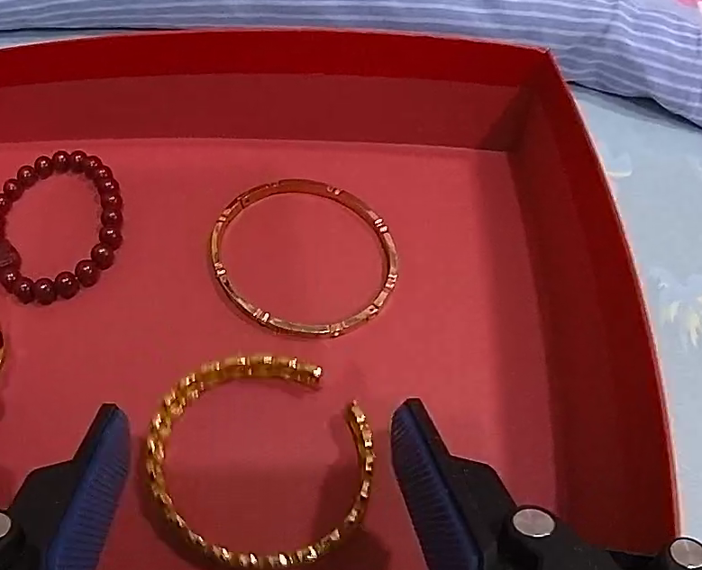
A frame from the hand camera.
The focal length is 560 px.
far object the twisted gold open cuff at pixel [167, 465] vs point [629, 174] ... Point [629, 174]
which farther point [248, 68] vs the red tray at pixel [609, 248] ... Point [248, 68]
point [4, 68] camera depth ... 17 centimeters
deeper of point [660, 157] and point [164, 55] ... Point [660, 157]
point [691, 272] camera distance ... 18 centimeters
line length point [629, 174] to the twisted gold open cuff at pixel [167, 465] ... 20 centimeters
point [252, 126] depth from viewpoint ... 20 centimeters
